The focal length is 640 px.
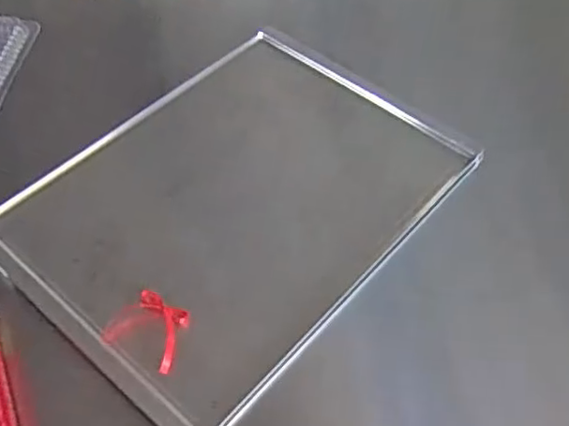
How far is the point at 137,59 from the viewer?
803 mm

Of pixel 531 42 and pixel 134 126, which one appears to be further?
pixel 531 42

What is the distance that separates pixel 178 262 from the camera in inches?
24.91

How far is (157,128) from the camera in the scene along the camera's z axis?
0.72 metres

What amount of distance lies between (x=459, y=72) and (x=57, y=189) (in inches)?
24.74

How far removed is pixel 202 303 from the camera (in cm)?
60.6

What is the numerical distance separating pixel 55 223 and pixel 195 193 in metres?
0.15

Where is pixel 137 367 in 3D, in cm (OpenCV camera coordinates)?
(-12.8, 13.4, 54.9)

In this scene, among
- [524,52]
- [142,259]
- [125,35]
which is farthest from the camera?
[524,52]

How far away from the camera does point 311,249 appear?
65.6 cm

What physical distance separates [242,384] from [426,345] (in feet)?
0.58

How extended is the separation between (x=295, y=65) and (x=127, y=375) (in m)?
0.44

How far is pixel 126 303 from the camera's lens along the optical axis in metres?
0.59

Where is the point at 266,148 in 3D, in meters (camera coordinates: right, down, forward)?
(-0.020, -0.074, 0.724)

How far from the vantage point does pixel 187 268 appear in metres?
0.63

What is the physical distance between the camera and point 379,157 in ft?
2.38

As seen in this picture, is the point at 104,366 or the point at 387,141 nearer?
the point at 104,366

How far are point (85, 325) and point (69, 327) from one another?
0.065ft

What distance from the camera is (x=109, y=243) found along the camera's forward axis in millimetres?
632

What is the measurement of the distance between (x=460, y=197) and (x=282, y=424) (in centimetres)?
31.5

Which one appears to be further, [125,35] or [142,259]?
[125,35]

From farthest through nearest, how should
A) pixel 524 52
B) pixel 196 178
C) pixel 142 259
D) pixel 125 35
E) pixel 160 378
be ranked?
pixel 524 52
pixel 125 35
pixel 196 178
pixel 142 259
pixel 160 378

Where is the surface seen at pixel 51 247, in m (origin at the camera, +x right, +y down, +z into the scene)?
(-0.231, 0.034, 0.621)
